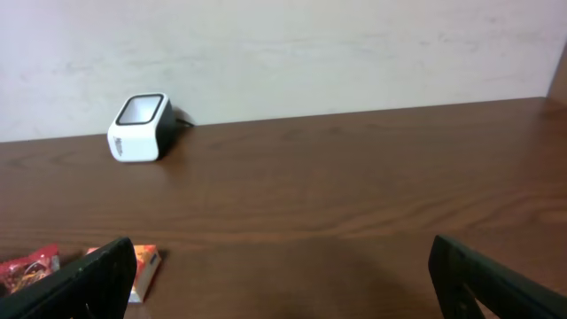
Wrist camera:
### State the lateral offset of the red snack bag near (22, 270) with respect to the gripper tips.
Should be 24.4 cm to the left.

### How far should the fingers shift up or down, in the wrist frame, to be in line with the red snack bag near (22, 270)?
Nudge it 13.7 cm down.

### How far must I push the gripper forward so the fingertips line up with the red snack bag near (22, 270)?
About 12.7 cm, forward only.

